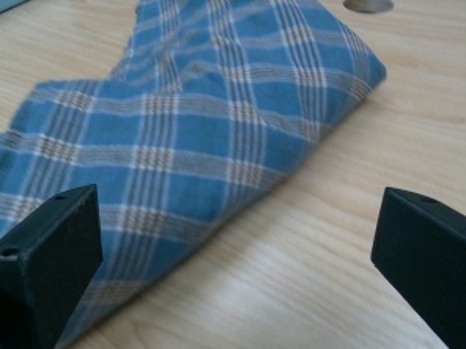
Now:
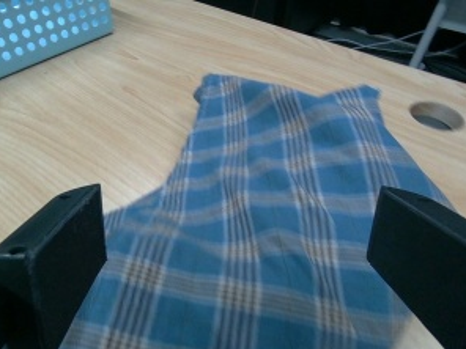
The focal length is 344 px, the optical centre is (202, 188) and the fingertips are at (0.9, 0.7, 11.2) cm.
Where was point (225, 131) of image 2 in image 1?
[162, 26]
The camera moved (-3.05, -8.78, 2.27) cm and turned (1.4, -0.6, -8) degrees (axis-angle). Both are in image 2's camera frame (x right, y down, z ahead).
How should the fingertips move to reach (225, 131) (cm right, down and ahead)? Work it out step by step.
Match in image 1: (162, 26)
Lens distortion: small
With the camera's turn undone = (162, 26) rotated by (-1.4, 0.6, 8) degrees = (188, 33)
Disparity in y = 33 - 131 = -98 px
Pixels from centre = 33 - 188 = -155 px
Depth = (focal length · move down - pixels from centre · move ahead) / disparity = (344 · (-8.78) - (-155) · 2.27) / (-98) = (-3020.32 - (-351.85)) / (-98) = -2668.47 / (-98) = 27.2 cm
Right of the camera = (x - centre x) · depth / focal length = (225 - 202) · 27.2 / 344 = 1.8 cm
Down from the camera = (y - centre y) · depth / focal length = (131 - 188) · 27.2 / 344 = -4.5 cm
From the fingertips = (right, down, depth) - fingertips = (1.8, -4.5, 27.2) - (0.9, 0.7, 11.2) = (0.9, -5.2, 16.0) cm
Is that point where the fingertips would close? no
